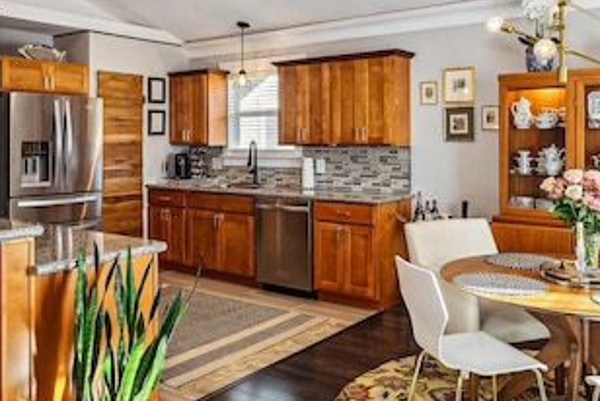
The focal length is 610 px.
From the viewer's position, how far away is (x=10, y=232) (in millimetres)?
2160

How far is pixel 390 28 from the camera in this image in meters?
5.22

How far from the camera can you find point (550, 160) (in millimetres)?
4333

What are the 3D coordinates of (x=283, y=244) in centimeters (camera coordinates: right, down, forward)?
(-15, 36, 529)

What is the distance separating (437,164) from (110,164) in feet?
10.2

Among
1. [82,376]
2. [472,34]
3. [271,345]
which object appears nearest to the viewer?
[82,376]

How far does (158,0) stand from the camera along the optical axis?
18.1 ft

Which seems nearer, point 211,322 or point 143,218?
point 211,322

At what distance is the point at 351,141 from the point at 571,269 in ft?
8.44

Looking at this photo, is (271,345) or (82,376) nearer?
(82,376)

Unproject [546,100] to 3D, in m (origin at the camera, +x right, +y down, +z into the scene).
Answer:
(1.74, -0.72, 4.33)

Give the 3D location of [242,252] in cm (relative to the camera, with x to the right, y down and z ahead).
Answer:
(-53, 45, 559)

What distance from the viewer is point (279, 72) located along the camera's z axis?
5.64 meters

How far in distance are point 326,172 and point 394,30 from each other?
4.80 ft

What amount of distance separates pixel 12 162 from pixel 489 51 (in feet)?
13.1

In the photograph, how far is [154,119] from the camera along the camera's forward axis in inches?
253

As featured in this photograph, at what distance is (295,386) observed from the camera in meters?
3.43

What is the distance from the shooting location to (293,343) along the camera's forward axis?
4119 millimetres

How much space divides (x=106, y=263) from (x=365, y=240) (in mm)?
2675

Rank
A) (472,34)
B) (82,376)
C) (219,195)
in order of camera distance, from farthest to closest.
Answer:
(219,195) → (472,34) → (82,376)

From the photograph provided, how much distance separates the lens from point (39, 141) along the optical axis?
16.8 ft

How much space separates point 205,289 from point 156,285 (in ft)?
9.07
